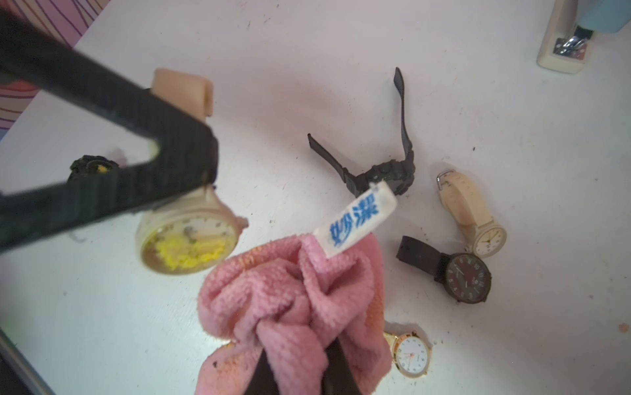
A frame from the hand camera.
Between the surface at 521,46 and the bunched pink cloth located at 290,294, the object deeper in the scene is the surface at 521,46.
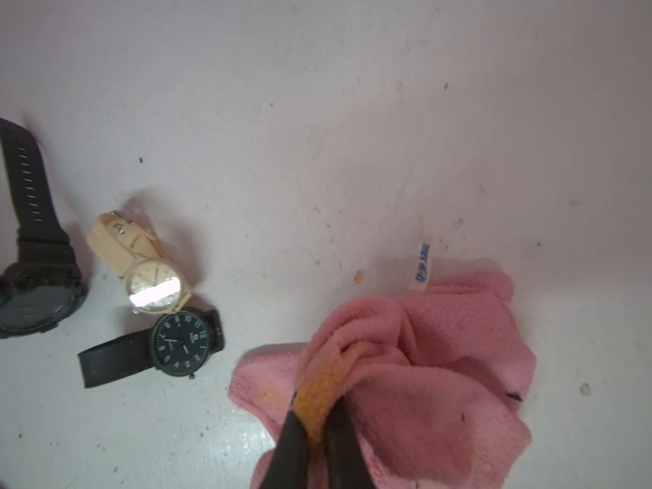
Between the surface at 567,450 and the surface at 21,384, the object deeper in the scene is the surface at 21,384.
